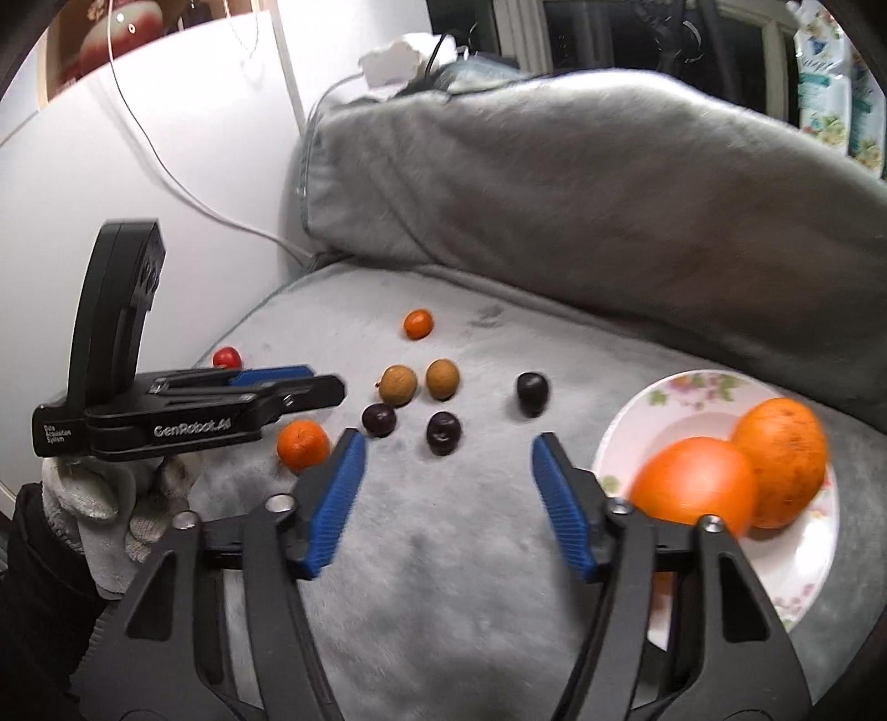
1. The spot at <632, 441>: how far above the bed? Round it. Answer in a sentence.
Its height is 2 centimetres.
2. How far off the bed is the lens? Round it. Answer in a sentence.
It's 19 centimetres up.
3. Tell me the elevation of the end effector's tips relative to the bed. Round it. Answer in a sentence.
The tips are 8 centimetres up.
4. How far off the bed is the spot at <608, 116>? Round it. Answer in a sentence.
It's 17 centimetres up.
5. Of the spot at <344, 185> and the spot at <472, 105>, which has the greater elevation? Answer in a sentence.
It's the spot at <472, 105>.
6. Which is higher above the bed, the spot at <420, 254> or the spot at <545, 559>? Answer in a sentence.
It's the spot at <420, 254>.
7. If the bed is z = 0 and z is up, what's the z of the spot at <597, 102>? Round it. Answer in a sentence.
Its height is 18 centimetres.
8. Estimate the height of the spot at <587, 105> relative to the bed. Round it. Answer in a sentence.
Its height is 18 centimetres.
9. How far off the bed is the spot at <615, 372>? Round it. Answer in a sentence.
Its height is 0 centimetres.
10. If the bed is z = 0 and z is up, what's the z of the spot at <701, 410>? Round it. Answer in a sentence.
It's 2 centimetres up.
